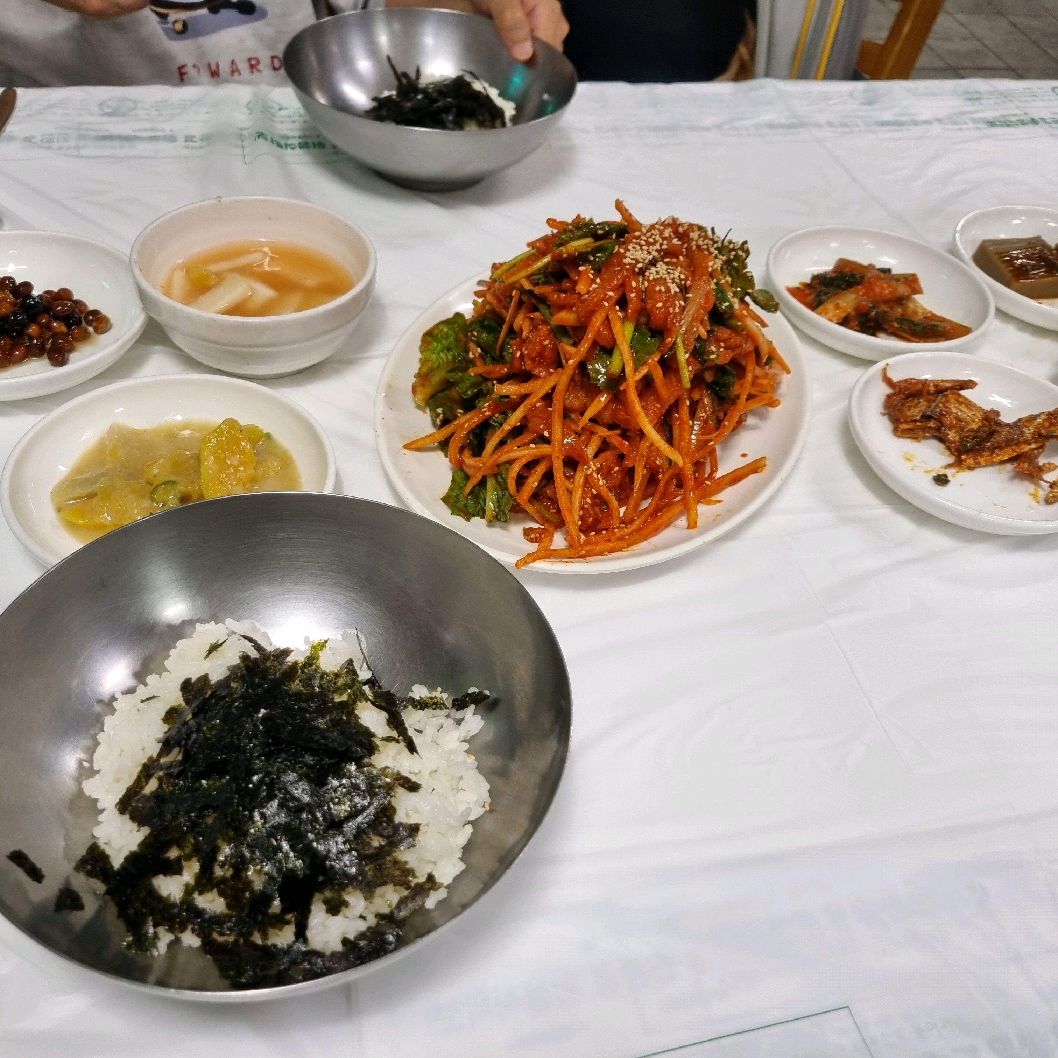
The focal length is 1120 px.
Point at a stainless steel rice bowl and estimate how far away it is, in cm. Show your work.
Position in the image: (438, 52)
Endpoints: (286, 69), (561, 113)
Apparent span = √((561 − 286)² + (113 − 69)²) = 278 px
Actual span ≈ 19.7 cm
Distance = focal length × actual span ÷ apparent span = 1120 × 19.7 ÷ 278 = 79.4 cm
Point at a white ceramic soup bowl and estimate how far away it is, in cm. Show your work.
Position in the image: (254, 332)
Endpoints: (133, 267), (368, 298)
Apparent span = √((368 − 133)² + (298 − 267)²) = 237 px
Actual span ≈ 12.9 cm
Distance = focal length × actual span ÷ apparent span = 1120 × 12.9 ÷ 237 = 61.0 cm
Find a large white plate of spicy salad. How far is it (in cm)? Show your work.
Position in the image: (581, 383)
Endpoints: (378, 443), (800, 354)
Apparent span = √((800 − 378)² + (443 − 354)²) = 431 px
Actual span ≈ 22.4 cm
Distance = focal length × actual span ÷ apparent span = 1120 × 22.4 ÷ 431 = 58.2 cm
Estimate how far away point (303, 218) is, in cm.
65.6
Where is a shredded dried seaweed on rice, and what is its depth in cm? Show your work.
Position in the image: (271, 818)
Endpoints: (153, 951), (366, 669)
Apparent span = √((366 − 153)² + (951 − 669)²) = 353 px
Actual span ≈ 13.8 cm
Distance = focal length × actual span ÷ apparent span = 1120 × 13.8 ÷ 353 = 43.8 cm
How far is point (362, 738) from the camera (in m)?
0.456
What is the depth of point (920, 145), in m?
0.898
